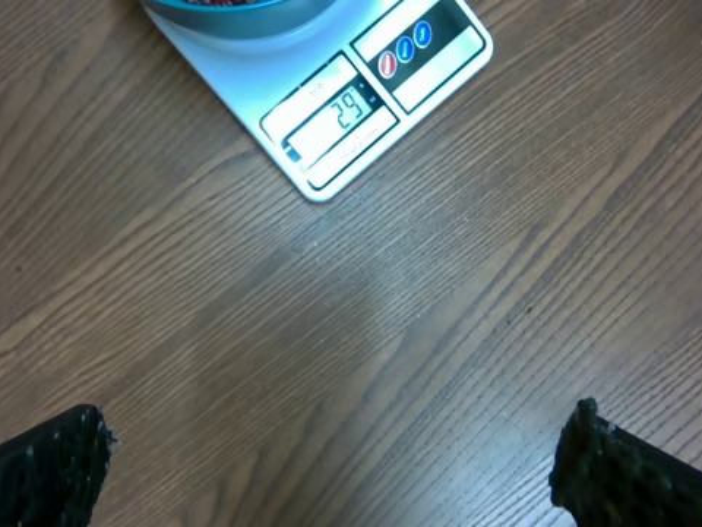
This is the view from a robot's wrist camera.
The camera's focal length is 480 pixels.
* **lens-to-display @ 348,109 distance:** 28.8 cm
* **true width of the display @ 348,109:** 2.2 cm
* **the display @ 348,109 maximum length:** 5.3 cm
